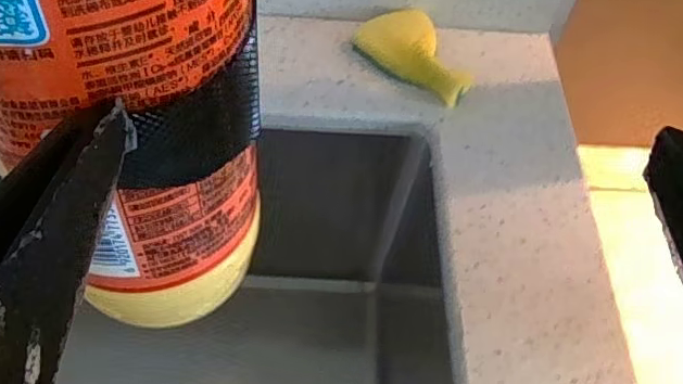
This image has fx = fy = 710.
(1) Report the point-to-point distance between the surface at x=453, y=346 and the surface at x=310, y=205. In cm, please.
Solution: 18.2 centimeters
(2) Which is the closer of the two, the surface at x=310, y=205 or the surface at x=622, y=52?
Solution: the surface at x=310, y=205
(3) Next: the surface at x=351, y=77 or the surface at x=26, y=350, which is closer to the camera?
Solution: the surface at x=26, y=350
